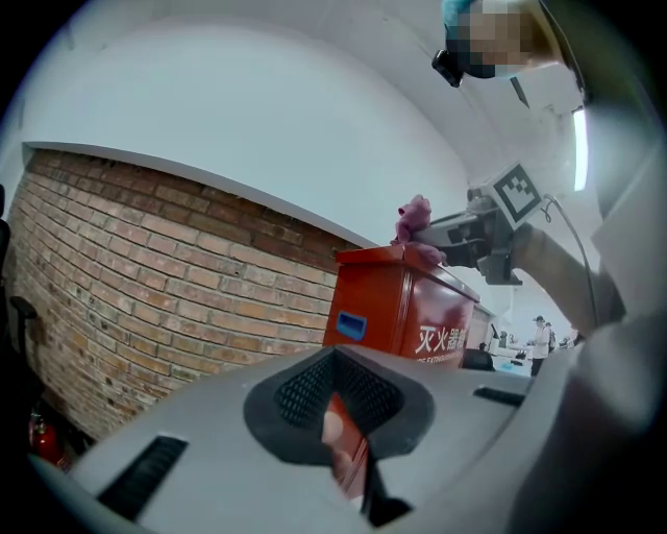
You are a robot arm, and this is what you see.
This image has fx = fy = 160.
Depth comparison between the cloth at [414, 219] and pixel [299, 326]: which is farther?
a) the cloth at [414, 219]
b) pixel [299, 326]
Answer: b)
Depth comparison between the box at [401, 302] and pixel [237, 362]: which is farther?
a) pixel [237, 362]
b) the box at [401, 302]
Answer: a)
Depth comparison between pixel [377, 185] and pixel [243, 373]: which is farther?
a) pixel [243, 373]
b) pixel [377, 185]
Answer: b)
Depth comparison between pixel [359, 365] and pixel [263, 232]: which is farther?
a) pixel [359, 365]
b) pixel [263, 232]
Answer: b)
Tell me how far into the scene pixel [199, 211] sits, measured from the camera.
a) 20 cm
b) 9 cm
c) 42 cm
d) 4 cm
Answer: c)
Distance between pixel [263, 232] and the box at [401, 302] please
a) 95 cm
b) 27 cm
c) 50 cm
Answer: c)
